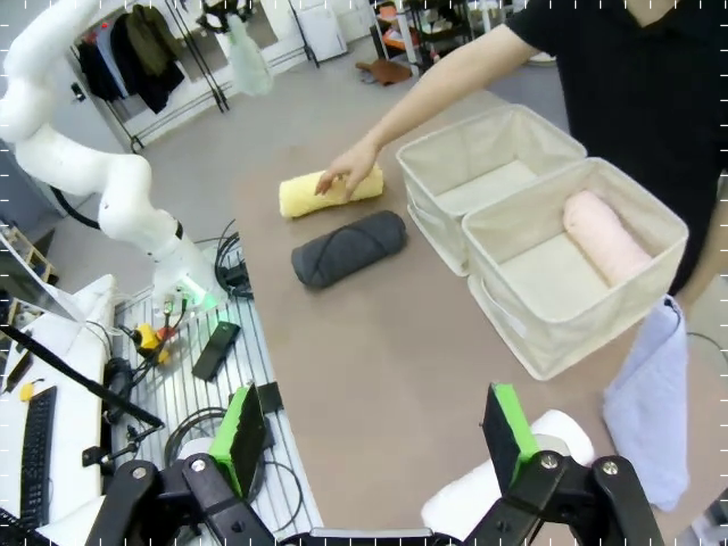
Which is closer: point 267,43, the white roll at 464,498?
the white roll at 464,498
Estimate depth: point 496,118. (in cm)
73.3 centimeters
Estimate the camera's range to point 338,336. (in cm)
67.9 centimeters
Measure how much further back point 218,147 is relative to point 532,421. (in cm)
269.8 centimeters
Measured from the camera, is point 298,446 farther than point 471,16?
no
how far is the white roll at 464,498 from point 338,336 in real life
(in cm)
34.7 centimeters
